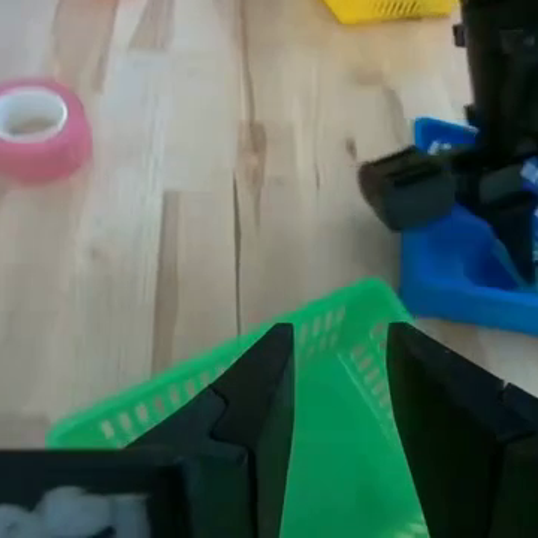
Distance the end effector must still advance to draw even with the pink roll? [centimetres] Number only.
18.1
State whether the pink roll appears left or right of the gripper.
left
